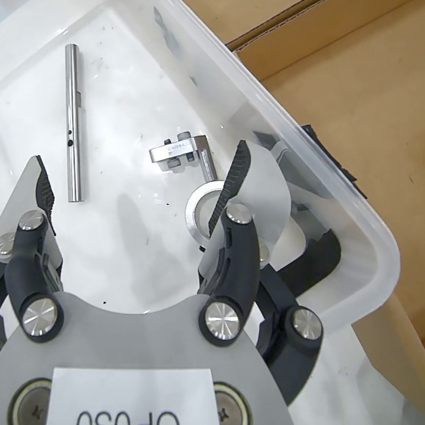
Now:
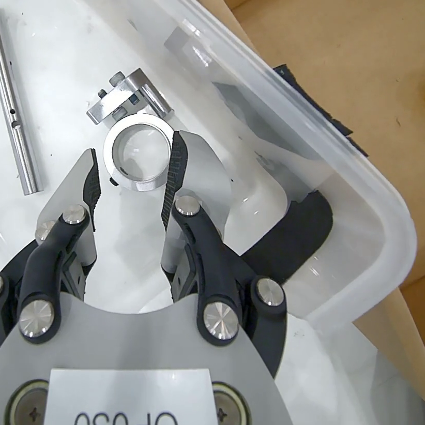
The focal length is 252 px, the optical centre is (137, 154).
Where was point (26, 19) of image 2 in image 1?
[103, 63]
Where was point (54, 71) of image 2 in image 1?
[118, 105]
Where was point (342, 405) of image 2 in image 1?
out of view
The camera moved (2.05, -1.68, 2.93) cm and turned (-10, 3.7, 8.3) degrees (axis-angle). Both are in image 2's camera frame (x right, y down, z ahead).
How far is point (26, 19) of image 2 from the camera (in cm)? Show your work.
In image 1: (103, 63)
Lens distortion: small
Without the rotation = (103, 63) rotated by (10, -3.7, -8.3) degrees = (65, 16)
Parallax in x = 65 - 26 = 39 px
Pixels from centre = 65 - 137 = -72 px
Depth = (focal length · move right - pixels from centre · move ahead) / parallax = (252 · 2.05 - (-72) · 2.93) / 39 = (516.6 - (-210.96)) / 39 = 727.56 / 39 = 18.7 cm
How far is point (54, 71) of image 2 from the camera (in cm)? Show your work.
In image 1: (118, 105)
Lens distortion: small
Without the rotation = (118, 105) rotated by (10, -3.7, -8.3) degrees = (90, 62)
Parallax in x = 90 - 54 = 36 px
Pixels from centre = 90 - 137 = -47 px
Depth = (focal length · move right - pixels from centre · move ahead) / parallax = (252 · 2.05 - (-47) · 2.93) / 36 = (516.6 - (-137.71)) / 36 = 654.31 / 36 = 18.2 cm
